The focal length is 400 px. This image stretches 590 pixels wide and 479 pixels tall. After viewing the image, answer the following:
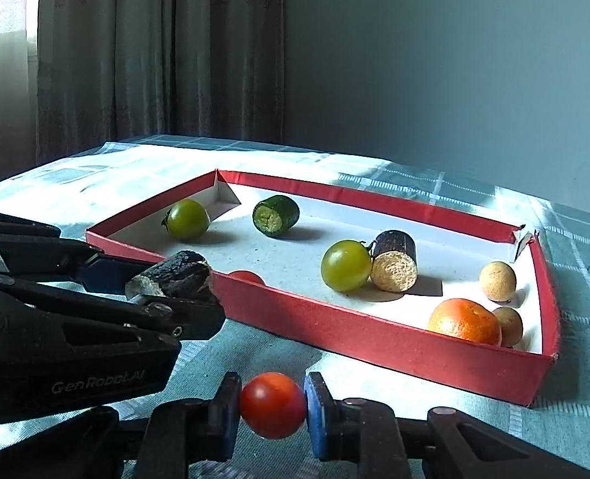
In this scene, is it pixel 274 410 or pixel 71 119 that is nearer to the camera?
pixel 274 410

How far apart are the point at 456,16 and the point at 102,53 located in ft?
3.10

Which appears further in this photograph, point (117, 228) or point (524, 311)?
point (117, 228)

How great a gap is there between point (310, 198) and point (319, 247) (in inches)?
2.92

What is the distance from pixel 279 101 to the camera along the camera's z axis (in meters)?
1.40

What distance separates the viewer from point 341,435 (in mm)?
88

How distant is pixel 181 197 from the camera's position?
382 millimetres

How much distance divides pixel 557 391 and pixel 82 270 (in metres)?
0.27

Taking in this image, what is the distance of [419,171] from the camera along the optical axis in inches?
24.54

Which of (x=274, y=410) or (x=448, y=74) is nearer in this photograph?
(x=274, y=410)

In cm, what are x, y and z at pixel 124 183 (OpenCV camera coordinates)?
(-21.6, -7.5, 48.9)

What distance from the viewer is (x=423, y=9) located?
39.99 inches

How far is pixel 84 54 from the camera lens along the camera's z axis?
0.88 meters

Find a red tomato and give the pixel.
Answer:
(246,278)

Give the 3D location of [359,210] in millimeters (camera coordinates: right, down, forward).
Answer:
(61, -28, 384)

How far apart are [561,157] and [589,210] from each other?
160 millimetres

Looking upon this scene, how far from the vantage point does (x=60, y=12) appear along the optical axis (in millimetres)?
787

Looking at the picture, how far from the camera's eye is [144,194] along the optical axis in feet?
1.48
